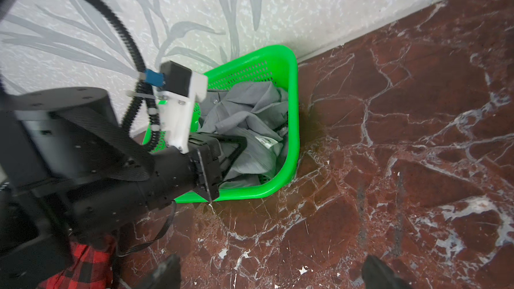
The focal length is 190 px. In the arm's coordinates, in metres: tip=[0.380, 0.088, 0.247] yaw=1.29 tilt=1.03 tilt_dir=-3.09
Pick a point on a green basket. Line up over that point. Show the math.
Green basket: at (294, 113)
Spot straight below the gripper: (344, 261)
Gap right in the picture ≈ -0.022 m
Gap up in the picture ≈ 0.180 m
Picture right, in the arm's axes = (cos(yaw), sin(yaw)) = (cos(1.29), sin(1.29)) = (0.277, 0.961)
Picture up, in the arm's axes = (-sin(yaw), cos(yaw)) = (-0.961, 0.277)
Move = gap right · picture right + gap up · picture up = -0.022 · (0.277, 0.961) + 0.180 · (-0.961, 0.277) = (-0.179, 0.029) m
Goal = tip + move = (0.380, 0.088) + (-0.179, 0.029) = (0.201, 0.117) m
Distance to move = √((-0.179)² + 0.029²) = 0.181 m
Lined up before the move (within 0.02 m)? 0.181 ≥ 0.02, so no
